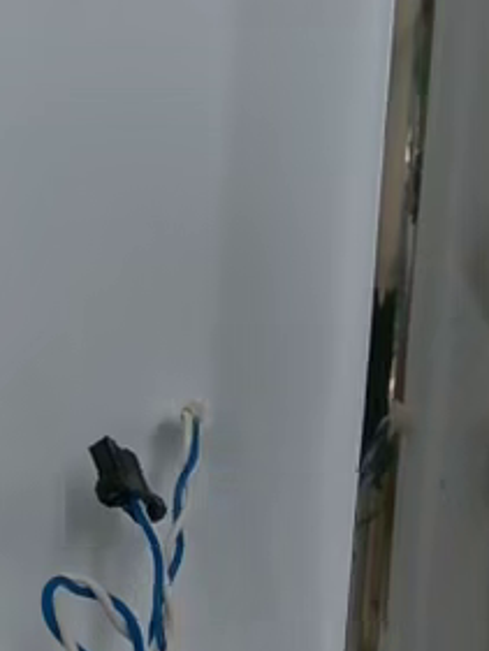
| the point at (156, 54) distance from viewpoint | 14 cm |
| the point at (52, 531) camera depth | 13 cm |
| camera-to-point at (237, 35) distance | 14 cm |
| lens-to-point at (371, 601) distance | 14 cm |
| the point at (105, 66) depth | 14 cm |
